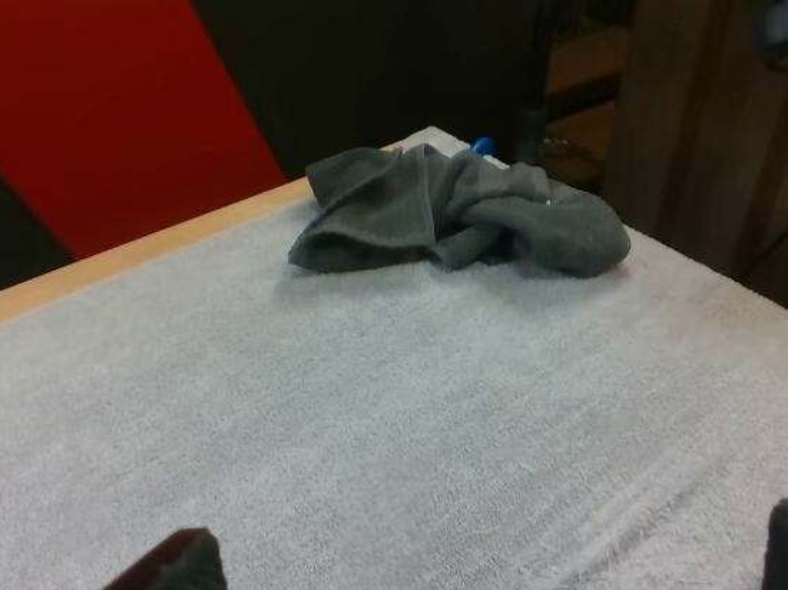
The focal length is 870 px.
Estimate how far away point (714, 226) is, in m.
1.562
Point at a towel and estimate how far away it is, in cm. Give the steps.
Pixel: (394, 206)
Edges: (319, 207), (614, 213)
Apparent size = √((614 - 319)² + (213 - 207)²) = 295 px
True size ≈ 25.7 cm
Depth = focal length × true size / apparent size = 870 × 25.7 / 295 = 75.8 cm
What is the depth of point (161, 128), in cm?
105.5
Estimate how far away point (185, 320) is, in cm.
68.4
